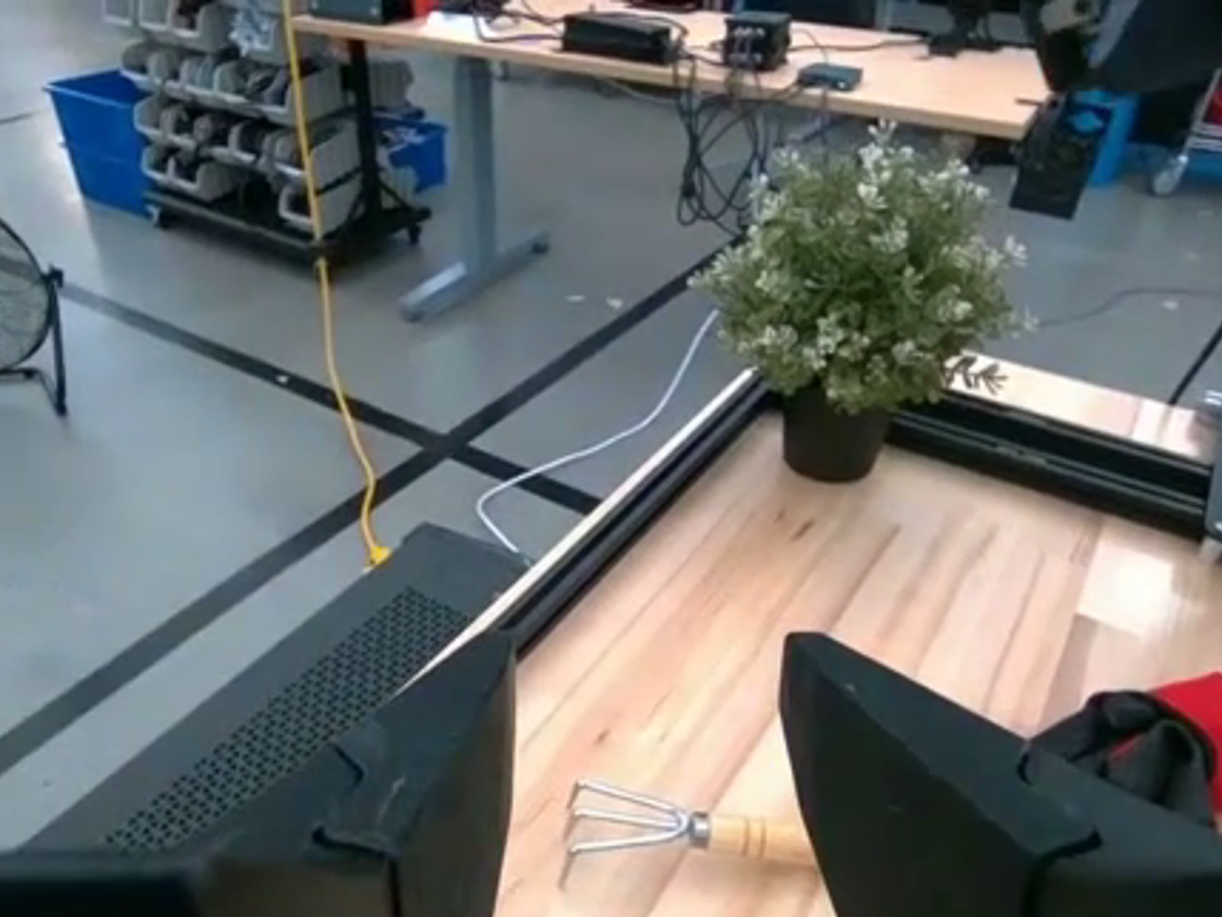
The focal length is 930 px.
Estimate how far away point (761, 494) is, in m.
0.637
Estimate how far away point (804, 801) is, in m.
0.098
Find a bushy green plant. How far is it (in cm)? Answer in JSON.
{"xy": [864, 271], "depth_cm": 52.8}
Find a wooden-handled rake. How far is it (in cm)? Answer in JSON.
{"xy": [670, 830], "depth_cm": 40.5}
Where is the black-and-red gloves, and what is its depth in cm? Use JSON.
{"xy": [1180, 744], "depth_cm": 39.5}
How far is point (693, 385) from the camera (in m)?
2.468
